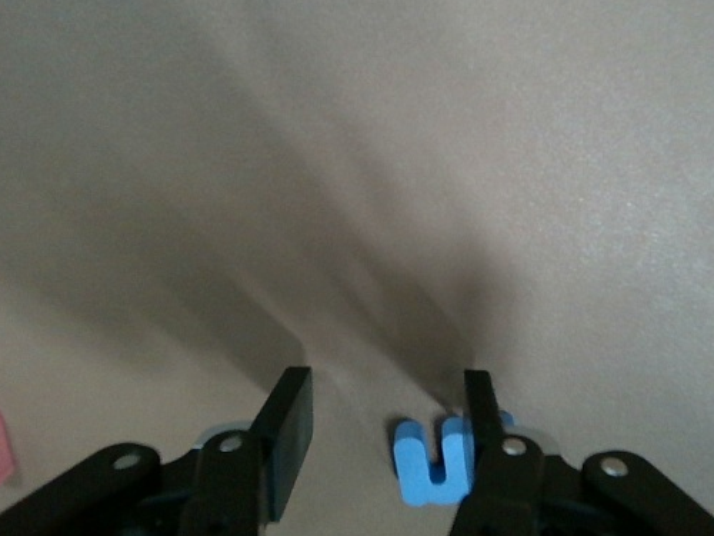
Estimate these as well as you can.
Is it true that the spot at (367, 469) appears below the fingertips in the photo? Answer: Yes
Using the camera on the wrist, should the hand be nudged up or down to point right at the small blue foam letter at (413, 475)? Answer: Down
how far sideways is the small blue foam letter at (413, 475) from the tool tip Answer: Right: 8 mm
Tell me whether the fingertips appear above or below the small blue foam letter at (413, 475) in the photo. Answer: Above
